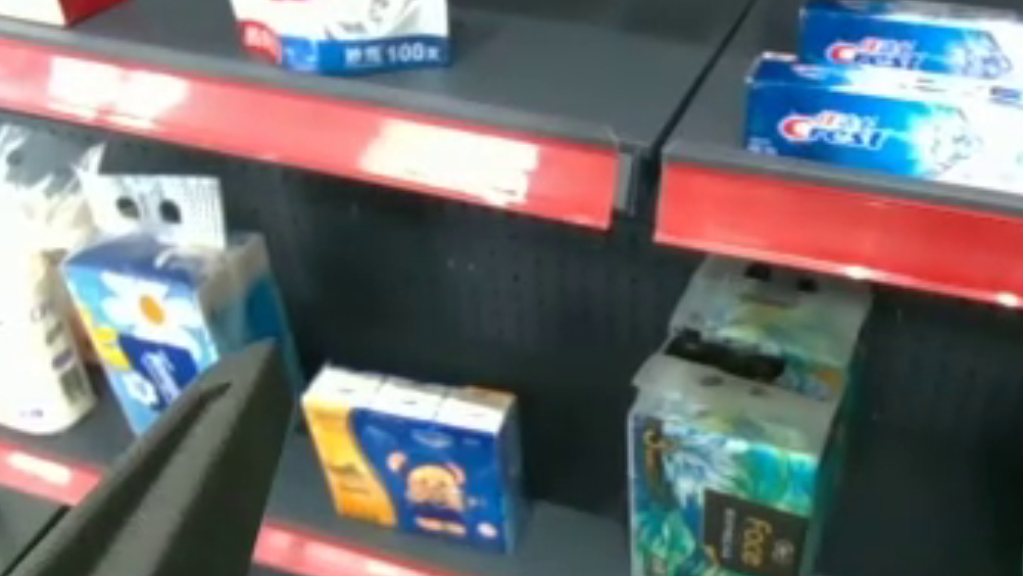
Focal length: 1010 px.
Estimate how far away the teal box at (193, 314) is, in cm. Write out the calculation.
Real size ≈ 15.1 cm
Endpoints: (96, 343), (278, 290)
Apparent size = √((278 − 96)² + (343 − 290)²) = 190 px
Distance from the camera = focal length × real size / apparent size = 1010 × 15.1 / 190 = 80.3 cm
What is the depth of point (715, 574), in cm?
74.3
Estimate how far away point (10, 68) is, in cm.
59.4
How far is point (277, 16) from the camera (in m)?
0.538
